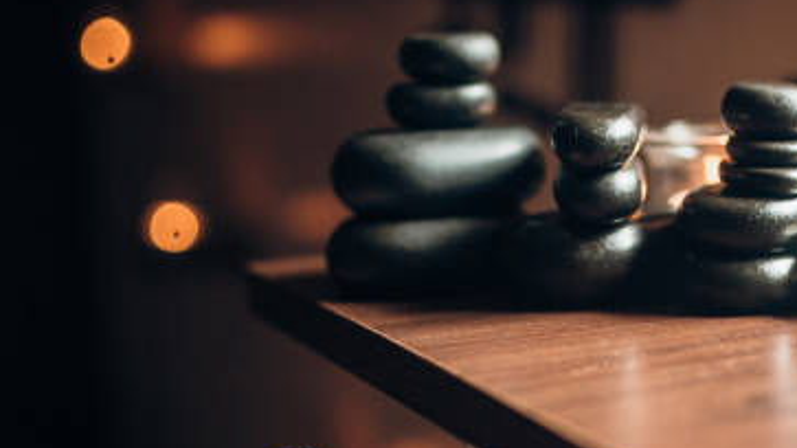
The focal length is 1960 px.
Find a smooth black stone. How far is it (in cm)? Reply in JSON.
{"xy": [438, 172], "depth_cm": 58.6}
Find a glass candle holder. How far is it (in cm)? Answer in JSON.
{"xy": [681, 161], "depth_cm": 60.7}
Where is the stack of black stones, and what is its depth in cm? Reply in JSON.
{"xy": [433, 176], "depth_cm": 58.5}
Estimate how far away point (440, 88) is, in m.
0.603
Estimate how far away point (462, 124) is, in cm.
60.6
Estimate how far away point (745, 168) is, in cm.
54.8
